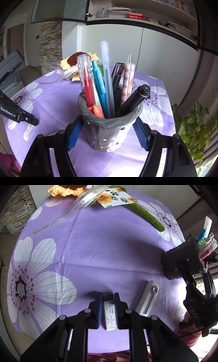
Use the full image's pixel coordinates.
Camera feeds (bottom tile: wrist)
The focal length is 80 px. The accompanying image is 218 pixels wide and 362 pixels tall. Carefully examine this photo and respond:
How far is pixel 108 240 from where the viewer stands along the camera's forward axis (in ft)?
0.482

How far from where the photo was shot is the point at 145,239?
6.54 inches

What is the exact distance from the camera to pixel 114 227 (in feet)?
0.512

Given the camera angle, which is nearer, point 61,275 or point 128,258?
point 61,275

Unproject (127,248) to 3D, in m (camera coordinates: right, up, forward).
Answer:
(0.035, 0.049, 0.151)

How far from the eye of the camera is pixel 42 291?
107mm

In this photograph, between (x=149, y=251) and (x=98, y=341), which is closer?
(x=98, y=341)

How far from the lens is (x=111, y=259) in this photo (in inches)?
5.53

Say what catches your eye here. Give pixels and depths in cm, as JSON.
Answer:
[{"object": "eraser", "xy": [109, 315], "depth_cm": 11.4}, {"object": "tablecloth", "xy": [103, 250], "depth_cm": 14.1}]

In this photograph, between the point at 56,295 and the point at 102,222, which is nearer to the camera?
the point at 56,295

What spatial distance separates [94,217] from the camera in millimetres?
153

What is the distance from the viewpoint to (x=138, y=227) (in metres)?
0.170

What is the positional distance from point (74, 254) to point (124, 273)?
0.091 meters

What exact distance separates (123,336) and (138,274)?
4.61 inches

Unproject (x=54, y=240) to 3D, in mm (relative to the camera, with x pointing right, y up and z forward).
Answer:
(-106, 65, 127)

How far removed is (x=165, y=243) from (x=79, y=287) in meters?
0.234

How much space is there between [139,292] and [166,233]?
0.692ft

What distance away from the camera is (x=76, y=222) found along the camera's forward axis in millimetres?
143
